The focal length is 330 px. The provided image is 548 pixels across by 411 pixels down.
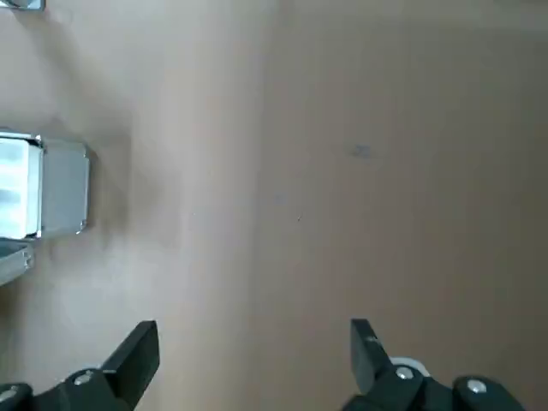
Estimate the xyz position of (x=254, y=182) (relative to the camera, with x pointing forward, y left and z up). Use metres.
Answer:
(0.584, 0.036, 0.043)

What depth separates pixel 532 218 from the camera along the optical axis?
55.2 centimetres

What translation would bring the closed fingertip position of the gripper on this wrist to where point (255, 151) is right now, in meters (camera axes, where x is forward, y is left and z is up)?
(0.425, 0.026, 0.152)

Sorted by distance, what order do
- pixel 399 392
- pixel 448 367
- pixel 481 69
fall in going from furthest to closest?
pixel 448 367, pixel 481 69, pixel 399 392

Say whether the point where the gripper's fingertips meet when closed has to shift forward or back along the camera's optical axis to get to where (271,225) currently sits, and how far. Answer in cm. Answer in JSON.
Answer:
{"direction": "forward", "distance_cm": 43.2}

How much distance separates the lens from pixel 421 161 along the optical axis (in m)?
0.56

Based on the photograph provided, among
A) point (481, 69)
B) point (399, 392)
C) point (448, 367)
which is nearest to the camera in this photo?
point (399, 392)

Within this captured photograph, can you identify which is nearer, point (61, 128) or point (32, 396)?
point (32, 396)

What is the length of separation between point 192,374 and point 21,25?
71.2cm

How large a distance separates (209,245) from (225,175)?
0.421ft

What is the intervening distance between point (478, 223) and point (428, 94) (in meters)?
0.23

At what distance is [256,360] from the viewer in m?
0.61

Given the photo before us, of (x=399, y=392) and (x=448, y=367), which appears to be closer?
(x=399, y=392)

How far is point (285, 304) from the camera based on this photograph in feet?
1.95

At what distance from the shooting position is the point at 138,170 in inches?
23.59

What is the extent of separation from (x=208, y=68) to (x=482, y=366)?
2.324 feet

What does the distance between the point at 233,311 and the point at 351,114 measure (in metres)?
0.41

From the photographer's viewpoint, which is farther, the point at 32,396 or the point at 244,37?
the point at 244,37

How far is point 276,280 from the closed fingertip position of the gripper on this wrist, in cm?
44.5

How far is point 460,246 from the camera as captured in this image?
0.56 meters

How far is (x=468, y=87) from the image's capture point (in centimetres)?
54.6

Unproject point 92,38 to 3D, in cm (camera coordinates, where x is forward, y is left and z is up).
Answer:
(59.0, 32.9, 30.3)

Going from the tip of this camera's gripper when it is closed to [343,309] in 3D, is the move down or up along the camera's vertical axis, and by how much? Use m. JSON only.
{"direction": "down", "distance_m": 0.128}

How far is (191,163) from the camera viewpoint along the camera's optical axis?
1.937 feet

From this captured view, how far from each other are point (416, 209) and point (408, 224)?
2.9 cm

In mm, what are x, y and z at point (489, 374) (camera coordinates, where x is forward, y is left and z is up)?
(575, -375, -293)

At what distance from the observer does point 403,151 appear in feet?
1.84
